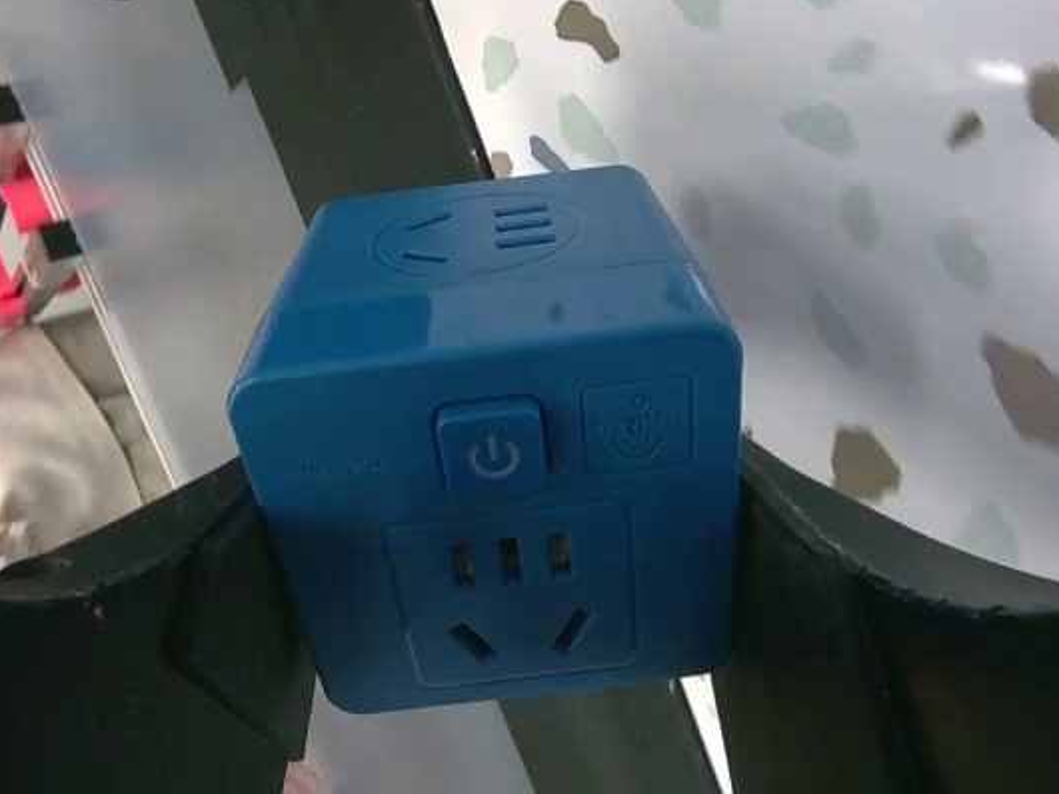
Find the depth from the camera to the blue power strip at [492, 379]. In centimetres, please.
9
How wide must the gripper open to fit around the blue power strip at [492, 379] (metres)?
0.06
